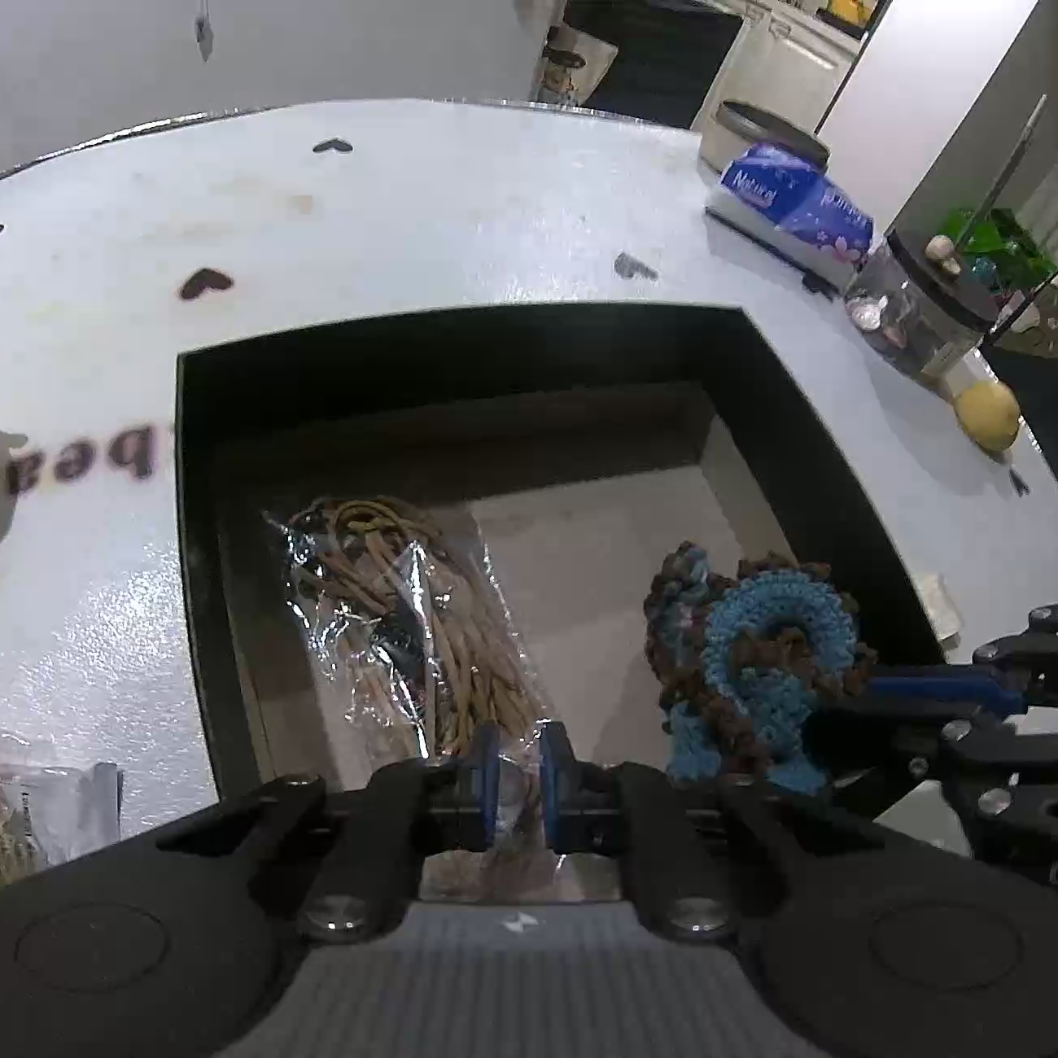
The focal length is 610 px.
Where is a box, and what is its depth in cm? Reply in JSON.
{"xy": [599, 439], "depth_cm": 24.1}
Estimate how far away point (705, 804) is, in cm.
8.9
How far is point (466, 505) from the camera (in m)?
0.219
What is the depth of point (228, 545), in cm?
18.8
